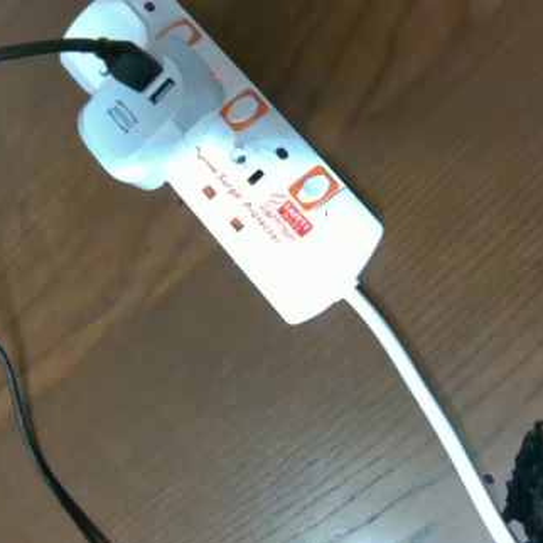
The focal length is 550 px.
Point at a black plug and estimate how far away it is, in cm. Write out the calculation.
Location: (134, 68)
Edges: (101, 45), (153, 80)
Span in the image = √((153 − 101)² + (80 − 45)²) = 63 px
Real span ≈ 2.6 cm
Depth = focal length × real span / span in the image = 550 × 2.6 / 63 = 22.7 cm
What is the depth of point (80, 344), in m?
0.327
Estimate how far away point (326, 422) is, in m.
0.288
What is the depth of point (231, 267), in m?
0.301
